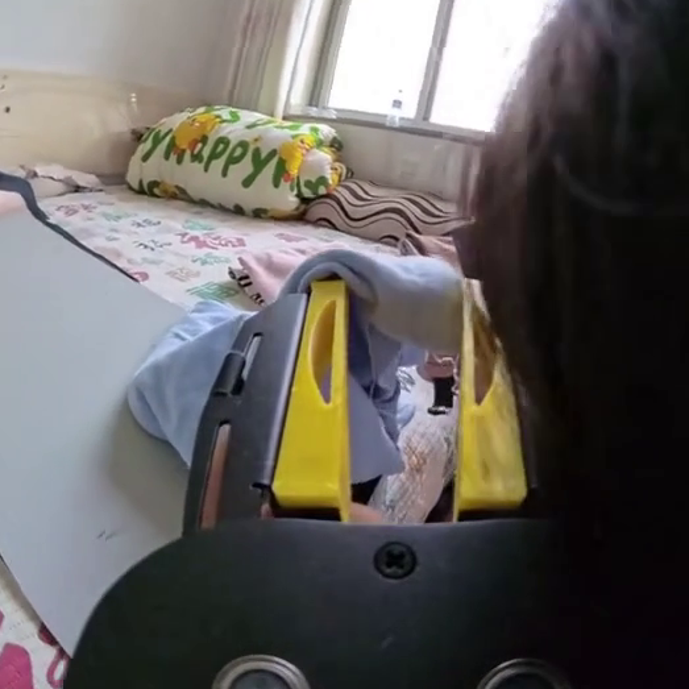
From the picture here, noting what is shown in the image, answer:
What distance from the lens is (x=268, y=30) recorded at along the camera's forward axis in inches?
63.43

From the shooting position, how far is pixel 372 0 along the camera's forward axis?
1550 mm

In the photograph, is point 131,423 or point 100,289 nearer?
point 131,423

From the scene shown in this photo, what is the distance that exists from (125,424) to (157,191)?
1559 mm

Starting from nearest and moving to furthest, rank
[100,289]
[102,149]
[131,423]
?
[131,423] → [100,289] → [102,149]

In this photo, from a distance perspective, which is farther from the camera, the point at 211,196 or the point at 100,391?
the point at 211,196

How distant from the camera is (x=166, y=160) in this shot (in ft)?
4.78

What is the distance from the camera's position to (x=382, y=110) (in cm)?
177.2

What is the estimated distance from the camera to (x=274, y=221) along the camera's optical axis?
58.48 inches

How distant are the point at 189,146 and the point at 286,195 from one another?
53.4 cm

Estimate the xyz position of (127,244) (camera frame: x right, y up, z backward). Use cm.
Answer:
(-60.8, 24.5, -91.5)

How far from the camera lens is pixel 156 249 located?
907 millimetres

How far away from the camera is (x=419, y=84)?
5.301 feet

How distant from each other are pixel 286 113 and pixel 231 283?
1534 millimetres

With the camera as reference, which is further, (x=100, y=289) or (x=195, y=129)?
(x=195, y=129)

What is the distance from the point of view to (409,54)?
158.1cm

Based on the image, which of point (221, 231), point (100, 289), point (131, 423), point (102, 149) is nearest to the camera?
point (131, 423)

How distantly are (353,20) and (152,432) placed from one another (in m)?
2.38

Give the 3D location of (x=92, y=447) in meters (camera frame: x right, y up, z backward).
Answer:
(-0.244, -0.108, -0.317)

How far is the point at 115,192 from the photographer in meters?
1.48

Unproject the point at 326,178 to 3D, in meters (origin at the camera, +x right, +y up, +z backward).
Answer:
(-0.093, 0.694, -1.469)

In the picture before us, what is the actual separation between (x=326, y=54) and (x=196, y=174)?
1.19 meters

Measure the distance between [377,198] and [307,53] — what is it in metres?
1.16
